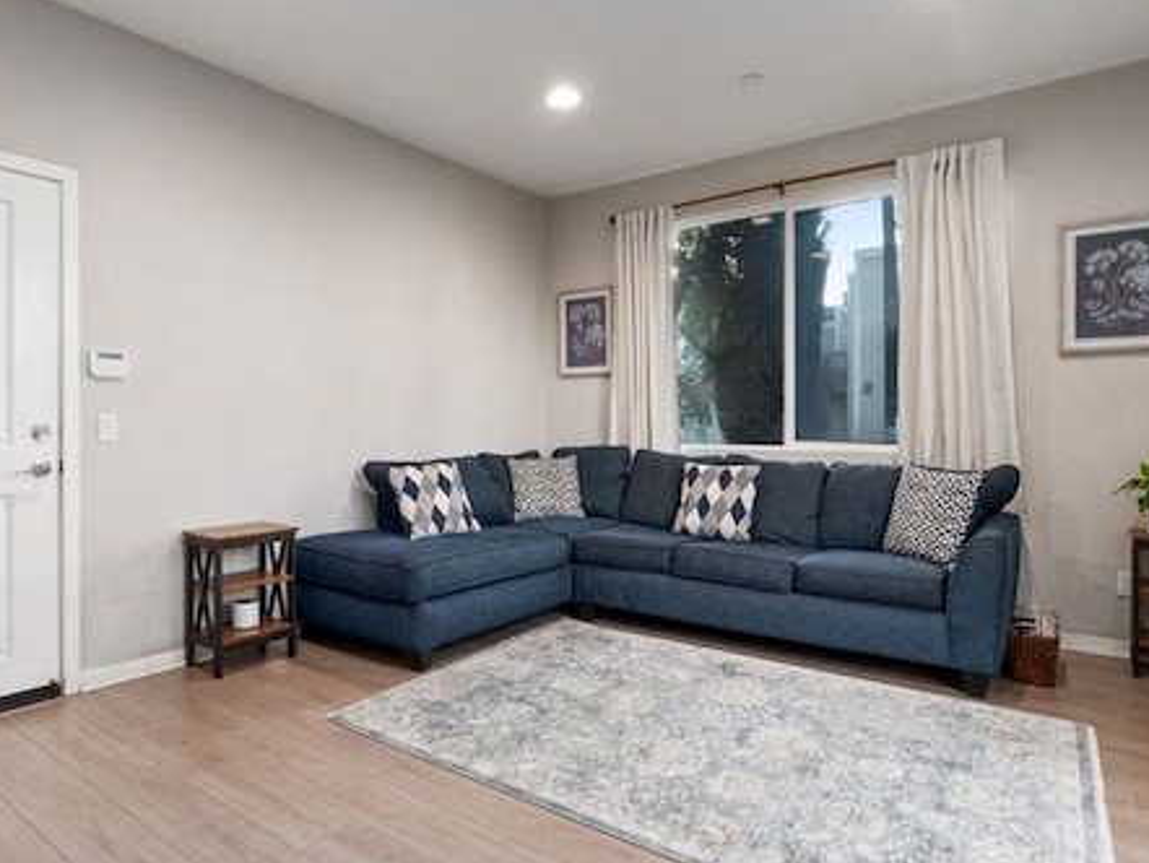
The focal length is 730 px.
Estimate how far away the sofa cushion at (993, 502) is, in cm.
334.0
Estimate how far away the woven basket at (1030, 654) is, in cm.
308.4
